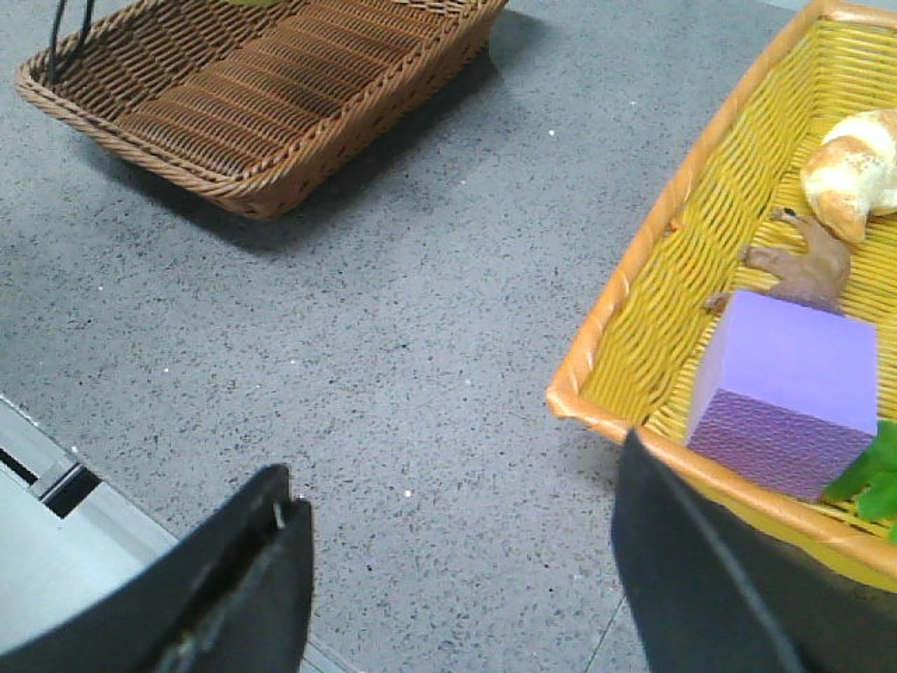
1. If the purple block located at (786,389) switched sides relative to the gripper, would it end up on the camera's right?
no
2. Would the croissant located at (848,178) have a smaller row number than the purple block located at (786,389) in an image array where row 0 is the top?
yes
